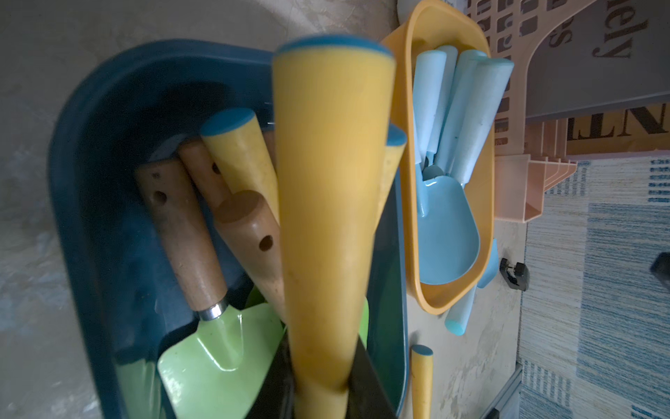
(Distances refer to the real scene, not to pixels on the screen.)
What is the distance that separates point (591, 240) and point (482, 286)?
1.217 ft

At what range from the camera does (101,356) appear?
75 millimetres

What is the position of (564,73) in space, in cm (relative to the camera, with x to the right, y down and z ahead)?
(25.2, -12.7, 24.5)

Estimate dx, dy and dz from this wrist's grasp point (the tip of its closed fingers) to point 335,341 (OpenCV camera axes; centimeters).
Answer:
(0.2, -2.2, -4.4)

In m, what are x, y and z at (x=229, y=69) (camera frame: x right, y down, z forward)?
(-0.040, -0.053, 0.099)

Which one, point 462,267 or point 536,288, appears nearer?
point 462,267

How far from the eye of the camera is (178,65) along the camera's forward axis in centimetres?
8.7

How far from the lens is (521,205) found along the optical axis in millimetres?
254

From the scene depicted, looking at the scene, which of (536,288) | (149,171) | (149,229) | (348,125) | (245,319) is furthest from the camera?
(536,288)

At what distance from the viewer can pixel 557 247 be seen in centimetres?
58.4

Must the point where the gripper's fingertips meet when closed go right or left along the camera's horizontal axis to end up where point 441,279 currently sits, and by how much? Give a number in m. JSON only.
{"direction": "right", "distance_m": 0.101}

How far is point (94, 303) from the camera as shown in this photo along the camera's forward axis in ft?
0.239

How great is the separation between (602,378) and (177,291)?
879mm

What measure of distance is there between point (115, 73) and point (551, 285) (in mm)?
860

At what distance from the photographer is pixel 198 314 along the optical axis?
0.461ft

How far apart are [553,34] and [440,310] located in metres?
0.298

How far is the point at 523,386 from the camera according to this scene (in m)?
0.643

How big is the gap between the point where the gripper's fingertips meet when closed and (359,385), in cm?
4.0

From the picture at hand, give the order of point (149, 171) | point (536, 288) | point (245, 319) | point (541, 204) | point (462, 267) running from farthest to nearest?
1. point (536, 288)
2. point (541, 204)
3. point (462, 267)
4. point (245, 319)
5. point (149, 171)

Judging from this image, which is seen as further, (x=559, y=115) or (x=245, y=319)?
(x=559, y=115)

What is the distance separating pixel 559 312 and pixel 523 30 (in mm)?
659

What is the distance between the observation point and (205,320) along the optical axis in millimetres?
140

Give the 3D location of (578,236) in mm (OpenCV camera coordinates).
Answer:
(603, 74, 556)

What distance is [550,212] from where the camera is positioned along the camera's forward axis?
0.593 metres

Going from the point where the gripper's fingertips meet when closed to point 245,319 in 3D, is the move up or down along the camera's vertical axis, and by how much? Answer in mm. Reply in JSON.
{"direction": "down", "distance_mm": 21}

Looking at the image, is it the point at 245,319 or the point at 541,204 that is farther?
the point at 541,204

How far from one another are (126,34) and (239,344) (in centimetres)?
17.8
